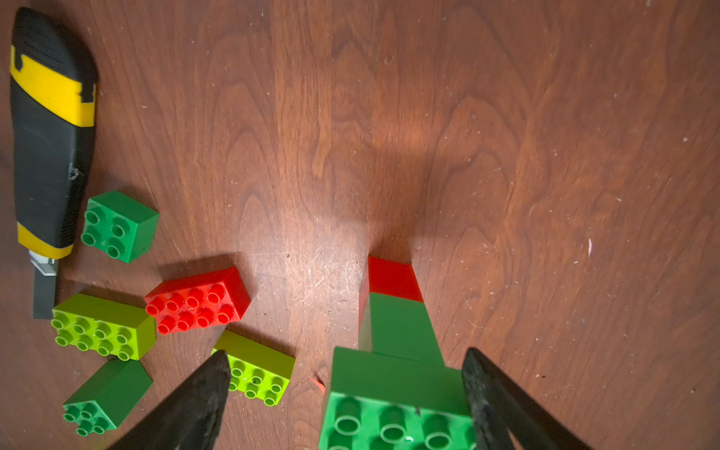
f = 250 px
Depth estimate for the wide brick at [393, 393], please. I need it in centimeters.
The wide brick at [393, 393] sits about 8.9 centimeters away.
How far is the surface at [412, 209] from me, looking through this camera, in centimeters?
16.7 centimeters or so.
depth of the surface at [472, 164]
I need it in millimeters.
Roughly 157 millimeters.
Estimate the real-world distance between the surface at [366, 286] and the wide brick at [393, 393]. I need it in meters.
~0.074 meters
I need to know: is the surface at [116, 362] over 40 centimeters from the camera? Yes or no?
no
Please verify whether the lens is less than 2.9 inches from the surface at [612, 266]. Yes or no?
no
